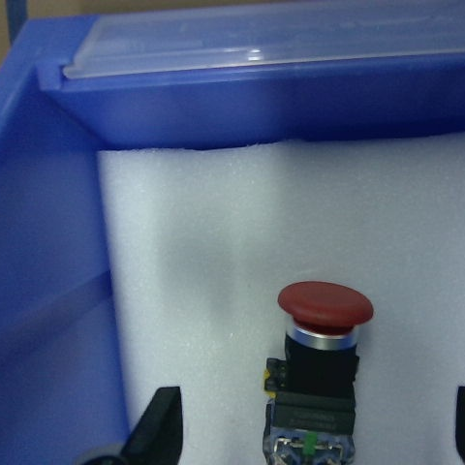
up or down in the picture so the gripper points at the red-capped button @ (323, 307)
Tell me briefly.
Needs to go up.
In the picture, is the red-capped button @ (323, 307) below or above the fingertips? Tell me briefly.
The red-capped button @ (323, 307) appears above the fingertips in the picture.
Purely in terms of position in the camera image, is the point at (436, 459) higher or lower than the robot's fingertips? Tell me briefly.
In the camera image, the point at (436, 459) appears lower than the robot's fingertips.
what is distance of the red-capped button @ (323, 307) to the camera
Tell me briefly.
16.3 centimetres from the camera.
